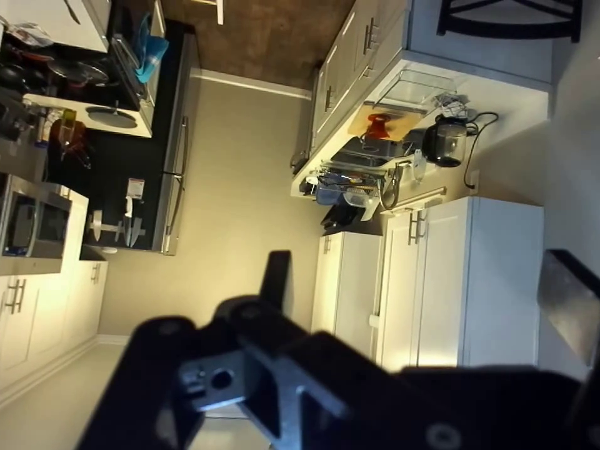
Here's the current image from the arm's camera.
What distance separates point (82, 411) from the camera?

230 cm

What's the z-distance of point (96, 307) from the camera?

397 cm

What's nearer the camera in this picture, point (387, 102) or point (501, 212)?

point (501, 212)

